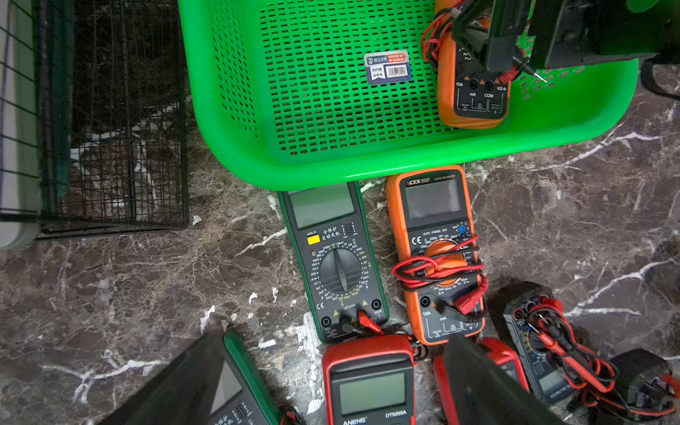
At what distance from the camera does pixel (188, 239) appear? Answer in a sentence.
Answer: The depth of pixel (188, 239) is 26 cm.
What's the distance from my viewpoint to pixel (112, 195)? Answer in a sentence.
Answer: In camera coordinates, pixel (112, 195) has a depth of 26 cm.
If you stretched a string from pixel (66, 293) straight to pixel (336, 120), how long would it be? Answer in a sentence.
Answer: The distance of pixel (66, 293) from pixel (336, 120) is about 34 cm.
How far from the camera would you say pixel (336, 120) is? Answer in a sentence.
Answer: The scene depth at pixel (336, 120) is 27 cm.
How much distance separates the camera from pixel (182, 151)? Answer in a sentence.
Answer: The estimated depth of pixel (182, 151) from the camera is 26 cm.
